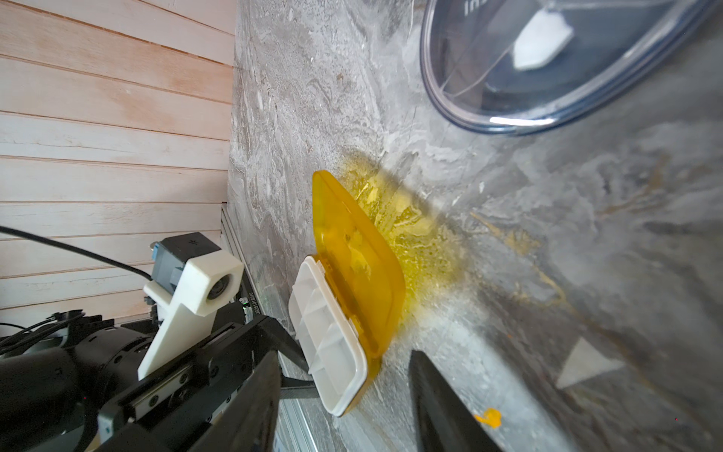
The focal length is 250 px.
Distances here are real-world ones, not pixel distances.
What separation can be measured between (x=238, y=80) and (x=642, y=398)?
0.516 meters

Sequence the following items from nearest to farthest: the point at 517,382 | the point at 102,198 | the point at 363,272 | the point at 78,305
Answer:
the point at 517,382 < the point at 363,272 < the point at 102,198 < the point at 78,305

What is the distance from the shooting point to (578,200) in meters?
0.076

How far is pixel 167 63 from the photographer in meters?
0.417

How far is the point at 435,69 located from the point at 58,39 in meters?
0.534

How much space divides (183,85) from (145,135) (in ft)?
0.351

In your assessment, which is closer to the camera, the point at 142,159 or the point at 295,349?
the point at 295,349

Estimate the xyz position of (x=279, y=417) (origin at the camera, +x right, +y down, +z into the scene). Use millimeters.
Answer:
(-84, 227, 316)

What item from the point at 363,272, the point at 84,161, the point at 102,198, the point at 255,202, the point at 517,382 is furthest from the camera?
the point at 102,198

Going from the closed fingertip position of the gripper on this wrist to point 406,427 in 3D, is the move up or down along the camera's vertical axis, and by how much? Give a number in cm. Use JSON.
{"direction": "down", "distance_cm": 5.5}

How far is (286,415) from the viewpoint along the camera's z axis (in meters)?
0.298

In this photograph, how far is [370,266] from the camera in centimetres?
14.8

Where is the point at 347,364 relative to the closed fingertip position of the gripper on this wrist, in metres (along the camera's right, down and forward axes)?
(-0.001, 0.031, 0.061)

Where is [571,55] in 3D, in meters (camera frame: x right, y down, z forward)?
(0.063, -0.043, 0.070)

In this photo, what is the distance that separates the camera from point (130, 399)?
142 mm

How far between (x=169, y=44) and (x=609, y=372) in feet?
1.907

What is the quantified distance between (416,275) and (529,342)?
5.1 centimetres

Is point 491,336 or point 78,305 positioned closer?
point 491,336

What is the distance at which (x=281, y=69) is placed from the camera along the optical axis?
0.862ft

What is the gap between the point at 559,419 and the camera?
8.2 centimetres

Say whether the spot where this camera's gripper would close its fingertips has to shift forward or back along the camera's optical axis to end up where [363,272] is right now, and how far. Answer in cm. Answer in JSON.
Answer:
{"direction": "forward", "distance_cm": 5.8}

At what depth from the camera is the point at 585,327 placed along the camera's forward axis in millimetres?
76

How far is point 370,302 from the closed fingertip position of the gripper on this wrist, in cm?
5.6

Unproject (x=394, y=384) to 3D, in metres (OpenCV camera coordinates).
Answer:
(0.027, 0.086, 0.145)

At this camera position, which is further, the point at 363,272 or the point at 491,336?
the point at 363,272

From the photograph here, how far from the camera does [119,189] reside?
46.4cm

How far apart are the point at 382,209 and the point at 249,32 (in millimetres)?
354
